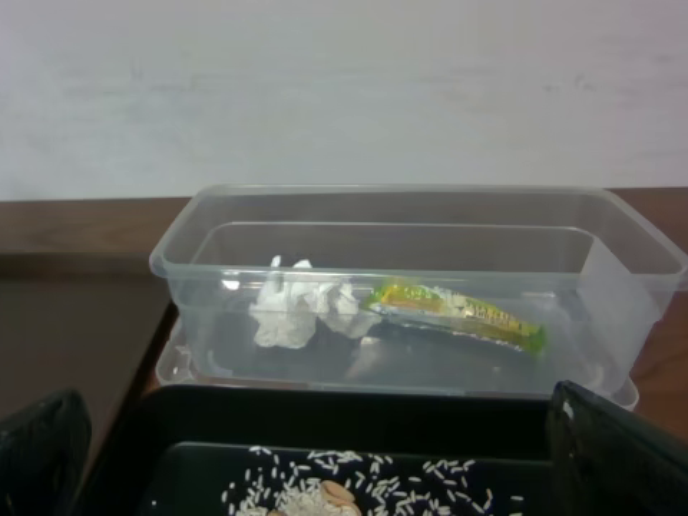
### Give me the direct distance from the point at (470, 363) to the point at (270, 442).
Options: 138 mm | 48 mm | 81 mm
138 mm

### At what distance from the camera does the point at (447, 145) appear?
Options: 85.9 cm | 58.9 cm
58.9 cm

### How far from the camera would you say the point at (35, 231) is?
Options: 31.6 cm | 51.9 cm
51.9 cm

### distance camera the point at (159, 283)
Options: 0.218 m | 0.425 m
0.425 m

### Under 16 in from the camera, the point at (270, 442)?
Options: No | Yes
Yes

